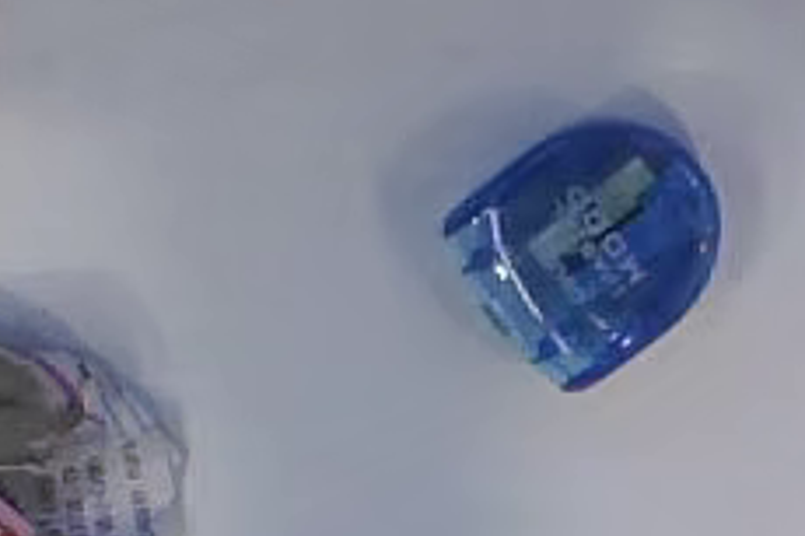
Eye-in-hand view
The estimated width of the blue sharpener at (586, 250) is 39 mm.
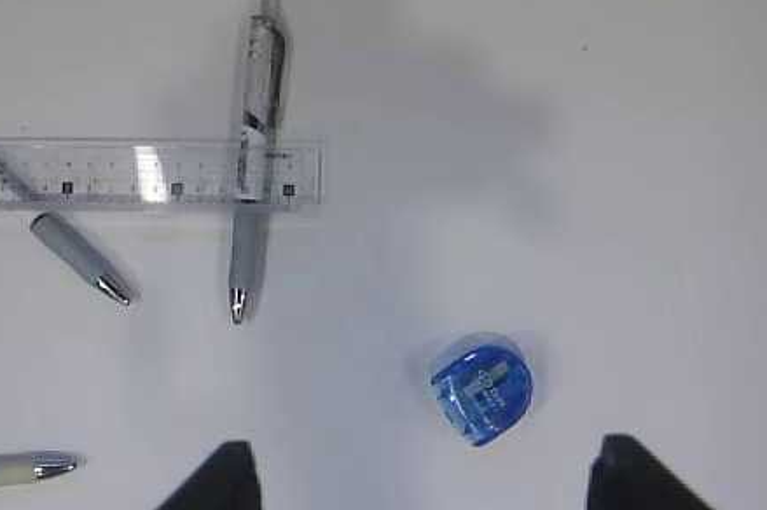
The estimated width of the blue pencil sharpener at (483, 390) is 40 mm.
